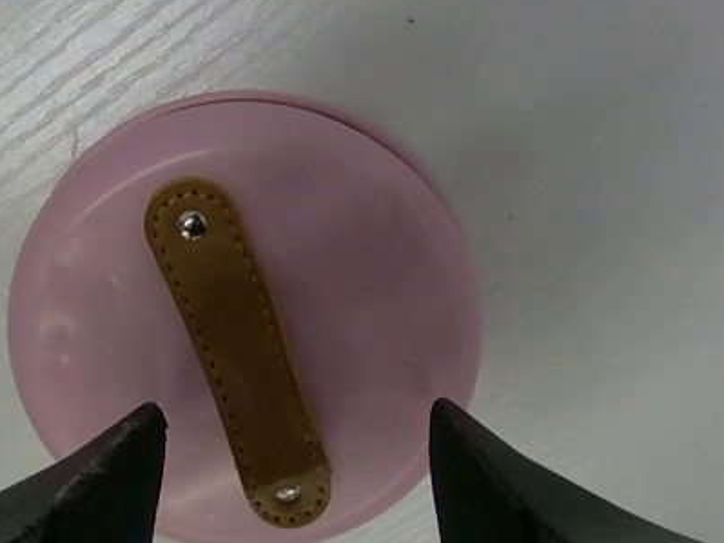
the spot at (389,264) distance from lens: 15.7 cm
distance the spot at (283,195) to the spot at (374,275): 2.6 cm
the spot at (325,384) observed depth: 15.8 cm
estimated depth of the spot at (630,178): 17.4 cm
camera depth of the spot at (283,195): 15.1 cm
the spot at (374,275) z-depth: 15.7 cm
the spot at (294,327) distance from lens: 15.5 cm
